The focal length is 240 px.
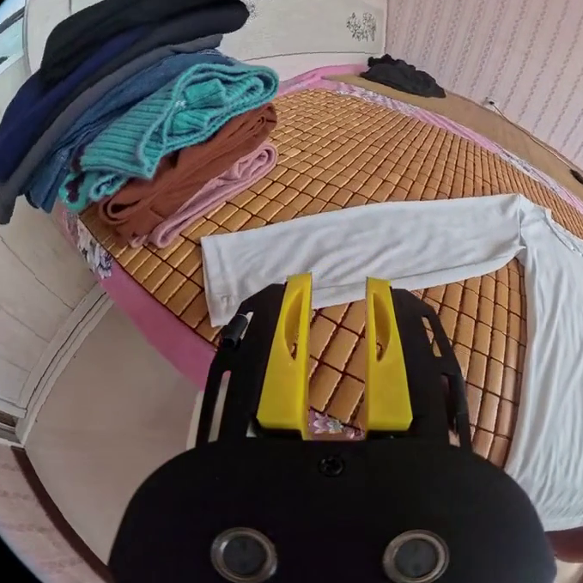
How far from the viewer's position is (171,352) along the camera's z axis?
257 mm

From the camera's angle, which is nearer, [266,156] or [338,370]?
[338,370]

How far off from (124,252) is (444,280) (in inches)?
17.17

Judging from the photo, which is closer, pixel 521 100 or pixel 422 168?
pixel 422 168

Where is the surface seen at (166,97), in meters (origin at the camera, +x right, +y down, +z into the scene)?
(-0.131, -0.178, 0.171)

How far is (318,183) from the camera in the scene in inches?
14.45

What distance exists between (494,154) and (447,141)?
0.206 metres

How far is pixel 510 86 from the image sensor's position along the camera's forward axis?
767 millimetres

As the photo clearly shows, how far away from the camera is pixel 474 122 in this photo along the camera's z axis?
704mm

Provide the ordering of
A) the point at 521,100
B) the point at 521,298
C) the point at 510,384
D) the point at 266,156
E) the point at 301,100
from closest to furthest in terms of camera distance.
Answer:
the point at 510,384 → the point at 521,298 → the point at 266,156 → the point at 301,100 → the point at 521,100

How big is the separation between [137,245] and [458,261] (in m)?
0.442

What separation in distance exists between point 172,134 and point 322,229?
0.222 m

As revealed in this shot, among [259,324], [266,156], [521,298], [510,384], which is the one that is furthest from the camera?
[266,156]

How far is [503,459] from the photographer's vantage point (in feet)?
0.491

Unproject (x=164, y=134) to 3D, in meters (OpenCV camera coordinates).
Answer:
(-0.135, -0.150, 0.196)

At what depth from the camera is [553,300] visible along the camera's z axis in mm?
233

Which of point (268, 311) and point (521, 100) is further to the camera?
point (521, 100)

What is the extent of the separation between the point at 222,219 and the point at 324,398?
0.261 m

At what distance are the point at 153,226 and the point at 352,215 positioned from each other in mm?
269

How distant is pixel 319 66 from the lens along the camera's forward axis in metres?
0.825

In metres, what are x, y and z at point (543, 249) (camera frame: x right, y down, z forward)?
(0.478, -0.074, 0.287)

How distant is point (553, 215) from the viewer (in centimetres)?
36.5

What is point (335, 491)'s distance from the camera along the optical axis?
4.3 centimetres
